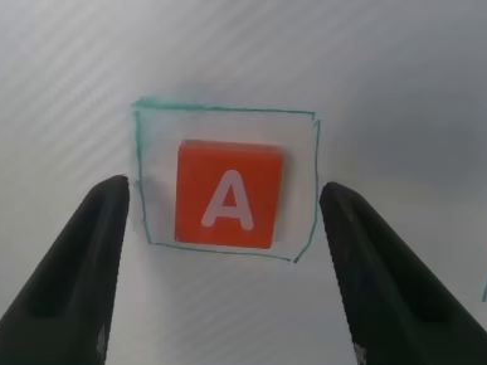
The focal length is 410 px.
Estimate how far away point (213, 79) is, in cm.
12.3
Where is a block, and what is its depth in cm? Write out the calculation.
Location: (228, 170)
Opposite edges: (176, 190), (278, 198)
Apparent span = sqrt((278 - 176)^2 + (198 - 190)^2) = 102 px
Physical span ≈ 3.0 cm
Depth = focal length * physical span / apparent span = 410 * 3.0 / 102 = 12.1 cm
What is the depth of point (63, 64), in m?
0.125
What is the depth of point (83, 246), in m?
0.106
